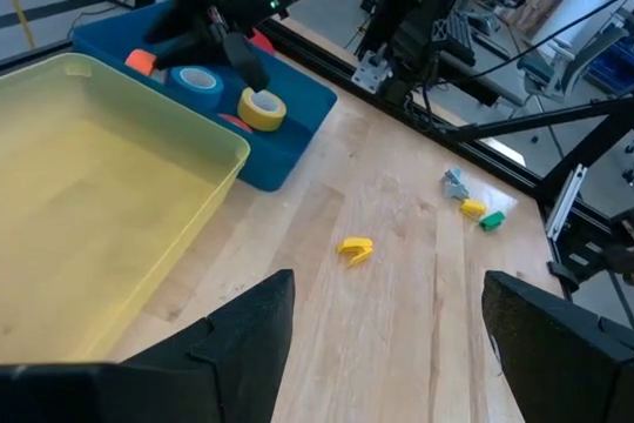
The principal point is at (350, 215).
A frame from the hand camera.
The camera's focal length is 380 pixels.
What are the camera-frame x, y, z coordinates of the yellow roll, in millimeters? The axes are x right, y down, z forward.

(-114, -136, 492)

